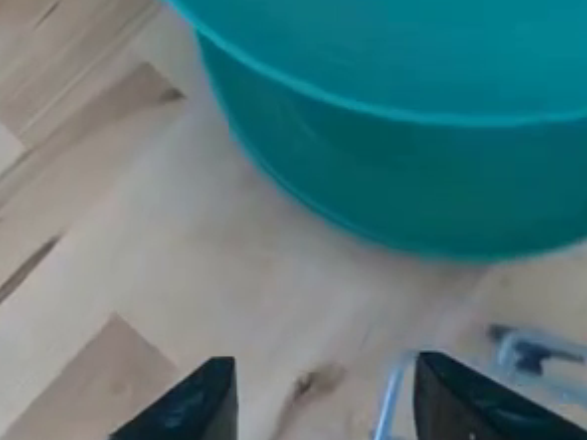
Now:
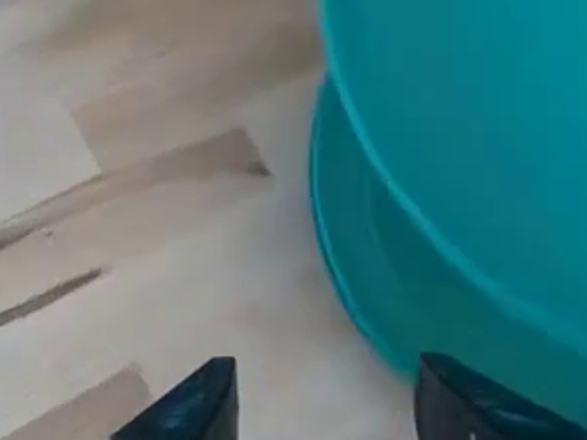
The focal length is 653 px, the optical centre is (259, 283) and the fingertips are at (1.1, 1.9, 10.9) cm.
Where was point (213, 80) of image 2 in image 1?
[99, 25]
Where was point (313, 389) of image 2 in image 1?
[292, 283]
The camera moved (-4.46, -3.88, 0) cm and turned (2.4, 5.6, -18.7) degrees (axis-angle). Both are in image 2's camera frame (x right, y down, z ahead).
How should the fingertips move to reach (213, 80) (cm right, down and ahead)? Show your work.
Same point in image 1: (99, 25)
Lens distortion: small
With the camera's turn undone = (99, 25) rotated by (-2.4, -5.6, 18.7) degrees = (123, 2)
Disparity in x = 123 - 213 = -90 px
Pixels from centre = 123 - 259 = -136 px
Depth = (focal length · move right - pixels from centre · move ahead) / disparity = (653 · (-4.46) - (-136) · 0) / (-90) = (-2912.38 - 0) / (-90) = -2912.38 / (-90) = 32.4 cm
Right of the camera = (x - centre x) · depth / focal length = (213 - 259) · 32.4 / 653 = -2.3 cm
Down from the camera = (y - centre y) · depth / focal length = (80 - 283) · 32.4 / 653 = -10.1 cm
Offset = (right, down, depth) - fingertips = (-2.3, -10.1, 32.4) - (1.1, 1.9, 10.9) = (-3.4, -12.0, 21.5) cm
Is that point where the fingertips would close? no
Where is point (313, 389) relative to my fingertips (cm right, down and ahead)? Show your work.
Same point in image 1: (292, 283)
Lens distortion: small
With the camera's turn undone = (292, 283) rotated by (-2.4, -5.6, 18.7) degrees = (223, 310)
Disparity in x = 223 - 313 = -90 px
Pixels from centre = 223 - 259 = -36 px
Depth = (focal length · move right - pixels from centre · move ahead) / disparity = (653 · (-4.46) - (-36) · 0) / (-90) = (-2912.38 - 0) / (-90) = -2912.38 / (-90) = 32.4 cm
Right of the camera = (x - centre x) · depth / focal length = (313 - 259) · 32.4 / 653 = 2.7 cm
Down from the camera = (y - centre y) · depth / focal length = (389 - 283) · 32.4 / 653 = 5.3 cm
Offset = (right, down, depth) - fingertips = (2.7, 5.3, 32.4) - (1.1, 1.9, 10.9) = (1.6, 3.4, 21.5) cm
Is that point where the fingertips would close? no
